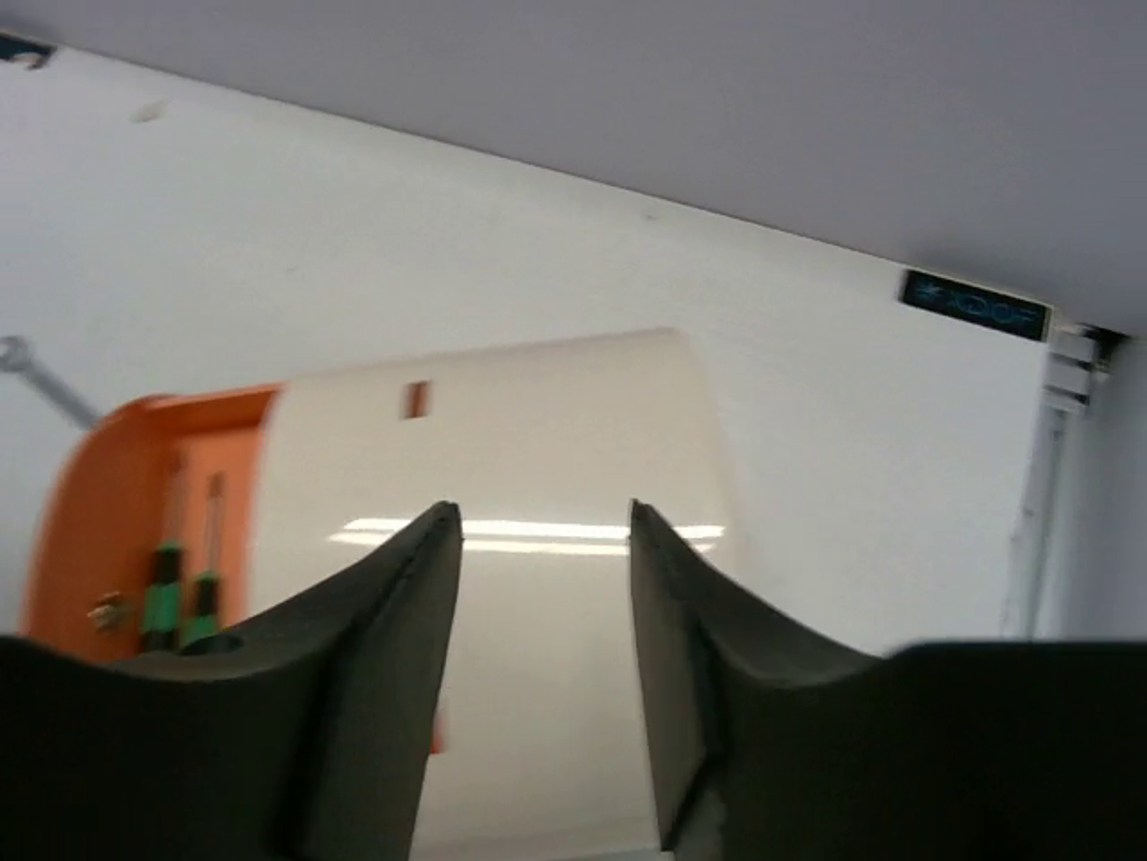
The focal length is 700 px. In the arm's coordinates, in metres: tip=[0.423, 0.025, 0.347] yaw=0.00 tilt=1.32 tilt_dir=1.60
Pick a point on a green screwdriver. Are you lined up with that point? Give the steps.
Green screwdriver: pixel (205, 605)
Going straight down, the gripper lands at: (578, 604)
Gap right in the image ≈ -0.165 m
Gap up in the image ≈ 0.013 m
Image right, in the arm's axes = (cos(yaw), sin(yaw)) = (cos(0.00), sin(0.00)) = (1.000, 0.000)
Image up, in the arm's axes = (-sin(yaw), cos(yaw)) = (0.000, 1.000)
Move = gap right × image right + gap up × image up = -0.165 × (1.000, 0.000) + 0.013 × (0.000, 1.000) = (-0.165, 0.013) m
Goal = tip + move = (0.423, 0.025) + (-0.165, 0.013) = (0.258, 0.038) m
Length of the move = √((-0.165)² + 0.013²) = 0.166 m
Lined up (within 0.02 m)? 0.166 ≥ 0.02, so no
